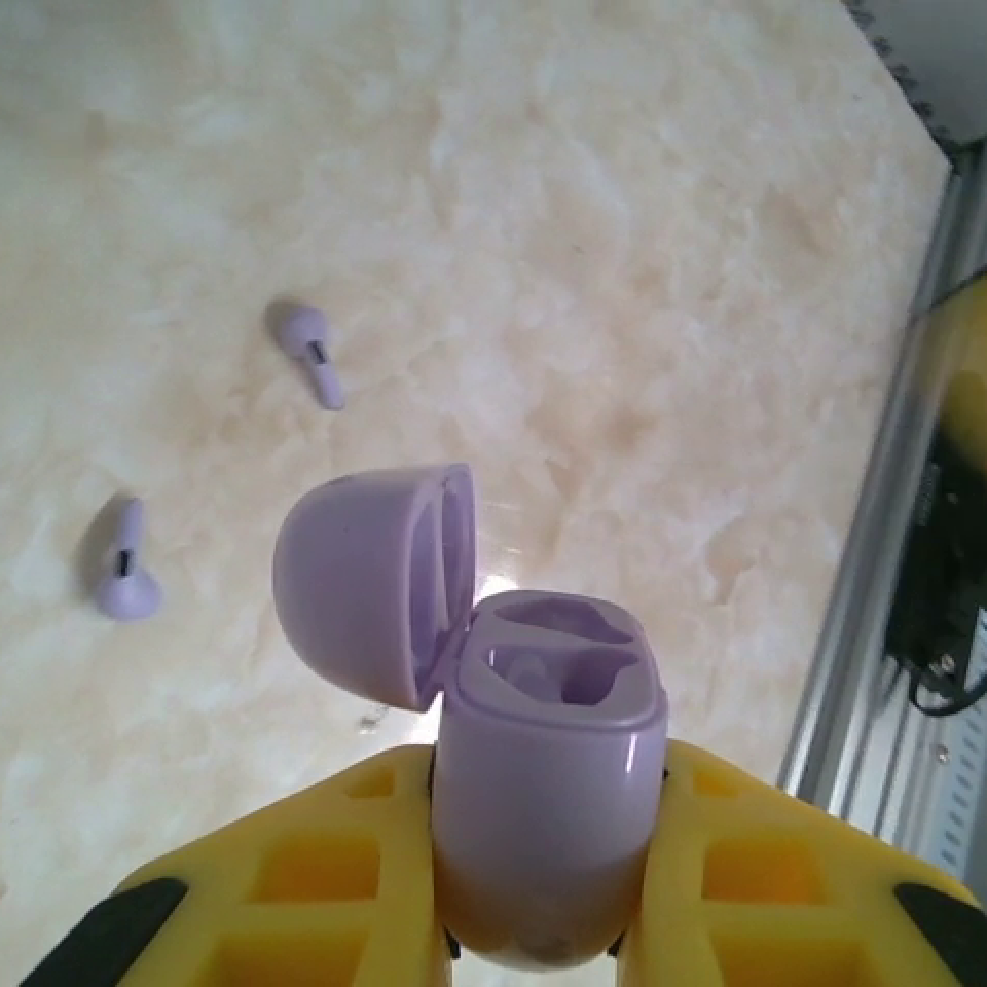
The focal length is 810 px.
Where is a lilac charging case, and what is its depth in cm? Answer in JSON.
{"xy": [547, 780], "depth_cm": 6.8}
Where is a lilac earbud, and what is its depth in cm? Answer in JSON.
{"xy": [305, 330], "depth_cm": 24.9}
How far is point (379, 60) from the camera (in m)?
0.288
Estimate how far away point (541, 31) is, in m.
0.336
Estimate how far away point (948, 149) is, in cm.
58.6
